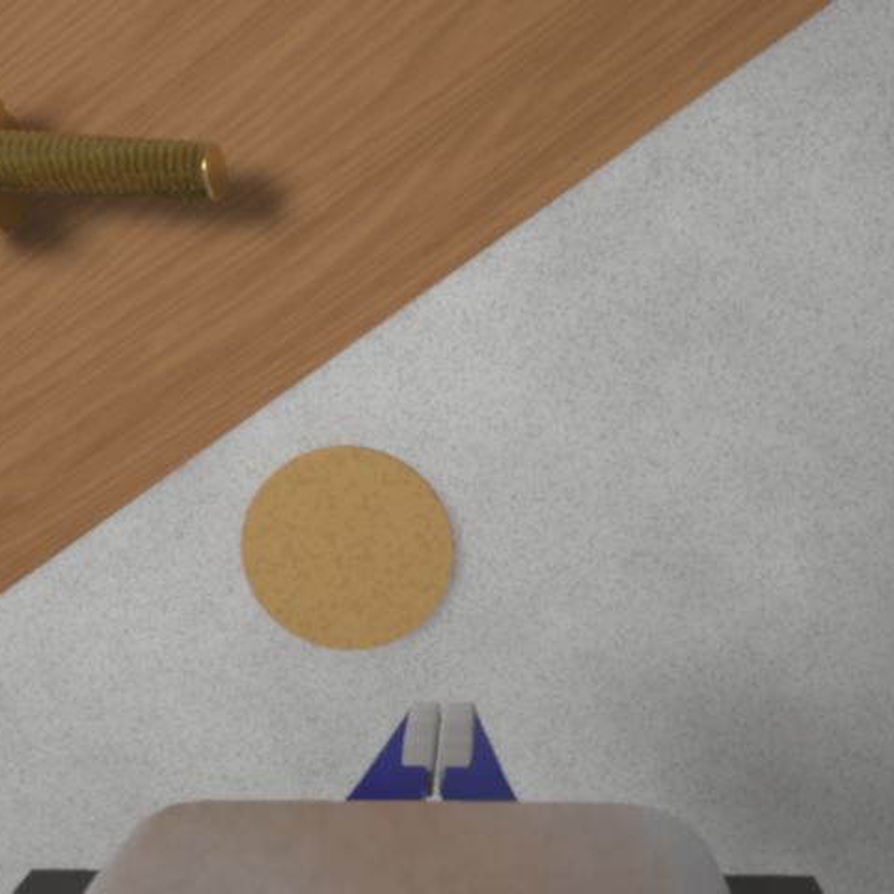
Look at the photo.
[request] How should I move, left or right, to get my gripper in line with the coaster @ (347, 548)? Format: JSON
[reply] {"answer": "left"}
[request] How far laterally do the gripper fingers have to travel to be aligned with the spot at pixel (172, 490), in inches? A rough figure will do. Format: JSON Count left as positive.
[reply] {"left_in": 5}
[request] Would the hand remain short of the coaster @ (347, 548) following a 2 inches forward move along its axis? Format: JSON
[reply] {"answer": true}
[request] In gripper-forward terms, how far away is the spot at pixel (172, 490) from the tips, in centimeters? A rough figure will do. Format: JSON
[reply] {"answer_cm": 12}
